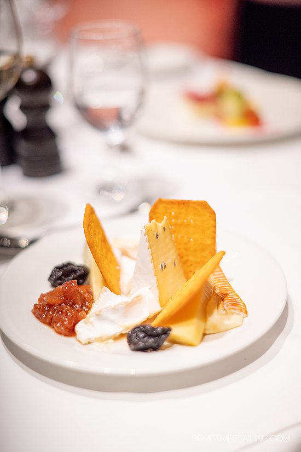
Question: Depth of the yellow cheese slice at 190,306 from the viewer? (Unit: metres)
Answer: 0.460 metres or so.

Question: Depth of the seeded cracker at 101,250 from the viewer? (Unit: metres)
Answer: 0.506 metres or so.

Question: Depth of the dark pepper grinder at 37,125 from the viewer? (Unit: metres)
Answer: 0.750 metres or so.

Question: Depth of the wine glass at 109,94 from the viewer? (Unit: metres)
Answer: 0.694 metres or so.

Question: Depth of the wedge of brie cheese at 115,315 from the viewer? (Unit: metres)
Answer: 0.460 metres or so.

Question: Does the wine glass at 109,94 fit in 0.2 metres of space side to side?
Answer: yes

